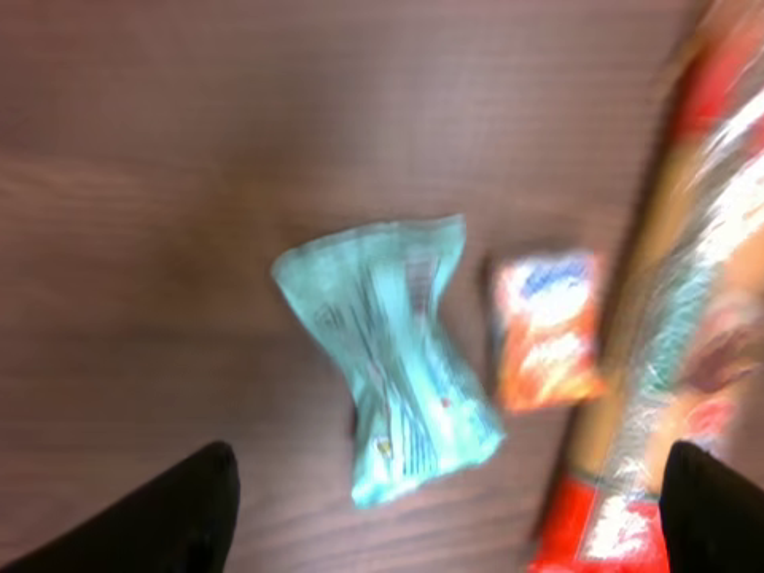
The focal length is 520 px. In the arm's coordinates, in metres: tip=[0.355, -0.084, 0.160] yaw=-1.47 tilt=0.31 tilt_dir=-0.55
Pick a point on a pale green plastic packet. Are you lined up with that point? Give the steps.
Pale green plastic packet: pixel (365, 277)
Going straight down, the gripper lands at: (379, 297)
Error right in the picture ~ -0.006 m
Error up in the picture ~ 0.009 m
Picture right, in the arm's axes = (cos(yaw), sin(yaw)) = (cos(-1.47), sin(-1.47)) = (0.101, -0.995)
Picture up, in the arm's axes = (-sin(yaw), cos(yaw)) = (0.995, 0.101)
Move = error right * picture right + error up * picture up = -0.006 * (0.101, -0.995) + 0.009 * (0.995, 0.101) = (0.008, 0.007) m
Goal = tip + move = (0.355, -0.084) + (0.008, 0.007) = (0.363, -0.077) m
Length of the move = sqrt(0.008**2 + 0.007**2) = 0.011 m
Lined up (within 0.02 m)? 0.011 < 0.02, so yes
